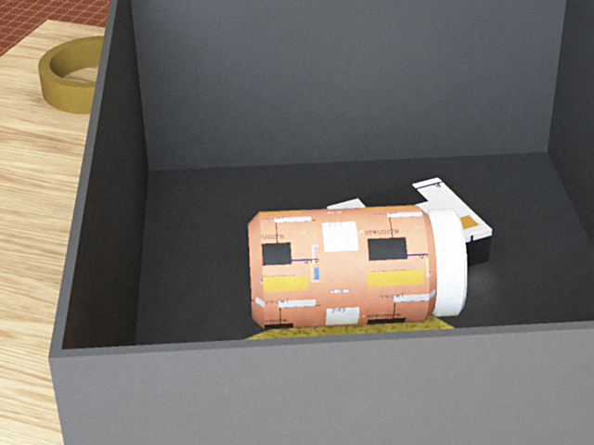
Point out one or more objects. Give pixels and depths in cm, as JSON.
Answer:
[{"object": "jar", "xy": [355, 266], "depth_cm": 57.1}]

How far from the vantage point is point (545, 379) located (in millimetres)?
426

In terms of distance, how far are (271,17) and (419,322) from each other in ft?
0.85

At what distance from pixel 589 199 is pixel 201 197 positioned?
262 millimetres

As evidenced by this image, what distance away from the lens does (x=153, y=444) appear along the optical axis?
0.43 meters

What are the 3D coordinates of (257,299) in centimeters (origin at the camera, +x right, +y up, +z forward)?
(-2.0, -3.9, 57.5)

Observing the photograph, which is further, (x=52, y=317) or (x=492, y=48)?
(x=492, y=48)

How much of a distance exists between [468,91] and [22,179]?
1.067 feet

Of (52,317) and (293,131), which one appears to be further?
(293,131)

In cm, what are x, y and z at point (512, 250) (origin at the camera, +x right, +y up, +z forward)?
(13.9, -1.8, 73.7)

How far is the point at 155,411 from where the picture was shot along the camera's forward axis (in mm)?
422

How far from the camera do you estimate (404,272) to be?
0.57 meters

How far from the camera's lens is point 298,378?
418 mm

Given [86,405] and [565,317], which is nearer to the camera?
[86,405]

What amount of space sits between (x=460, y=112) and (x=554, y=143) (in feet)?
0.23

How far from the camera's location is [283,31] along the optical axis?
770 mm

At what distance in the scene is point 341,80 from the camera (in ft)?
2.60

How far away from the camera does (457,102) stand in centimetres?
81.0
